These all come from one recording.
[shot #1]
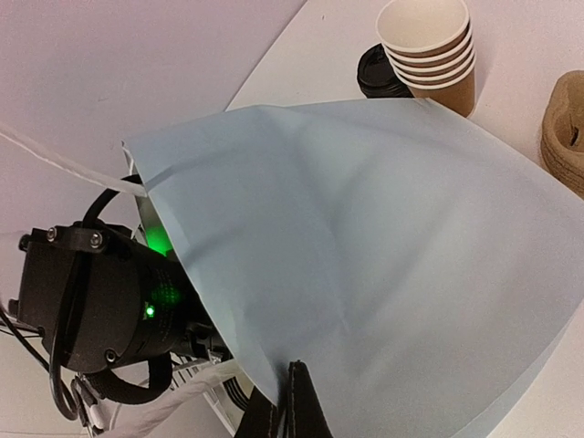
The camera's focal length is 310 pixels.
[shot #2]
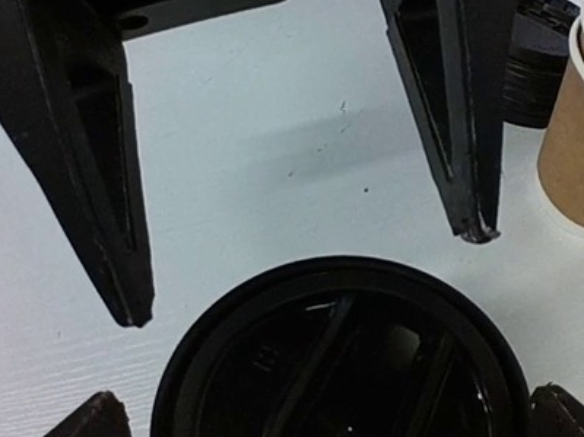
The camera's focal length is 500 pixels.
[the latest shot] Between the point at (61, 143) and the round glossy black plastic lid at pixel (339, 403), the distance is 74 mm.
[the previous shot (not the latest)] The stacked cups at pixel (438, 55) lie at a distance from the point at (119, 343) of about 281 mm.
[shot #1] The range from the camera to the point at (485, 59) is 310 mm.
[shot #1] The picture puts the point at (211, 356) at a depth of 163 mm.
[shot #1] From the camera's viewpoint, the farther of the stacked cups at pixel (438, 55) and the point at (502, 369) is the stacked cups at pixel (438, 55).
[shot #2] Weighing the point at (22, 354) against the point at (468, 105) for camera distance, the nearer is the point at (468, 105).
